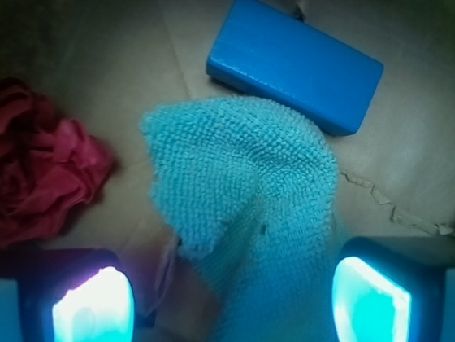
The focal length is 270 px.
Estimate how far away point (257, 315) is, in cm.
9.0
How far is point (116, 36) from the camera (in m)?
0.117
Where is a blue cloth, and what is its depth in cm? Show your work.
Position in the image: (246, 192)
Opposite edges: (175, 233), (331, 227)
Size in the image = √((331 − 175)² + (233 − 227)²) = 156 px
Physical size ≈ 5.3 cm
Depth = focal length × physical size ÷ size in the image = 270 × 5.3 ÷ 156 = 9.2 cm
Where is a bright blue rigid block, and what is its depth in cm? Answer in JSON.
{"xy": [296, 62], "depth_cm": 9.7}
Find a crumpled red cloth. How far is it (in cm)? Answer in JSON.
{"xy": [32, 168], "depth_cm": 9.4}
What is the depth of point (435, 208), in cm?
10.9
